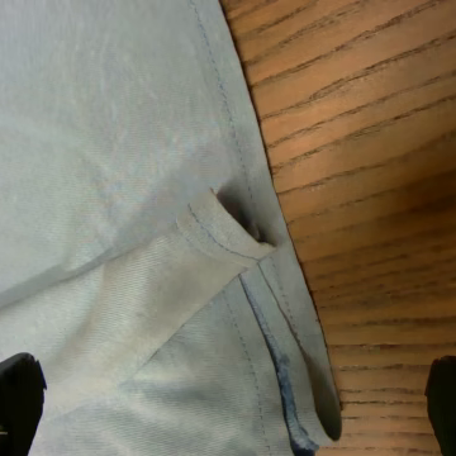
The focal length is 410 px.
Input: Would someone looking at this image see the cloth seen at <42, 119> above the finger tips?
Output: Yes.
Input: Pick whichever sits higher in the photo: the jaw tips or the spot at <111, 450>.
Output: The jaw tips.
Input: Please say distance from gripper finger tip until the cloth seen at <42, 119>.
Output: 0.142 m.
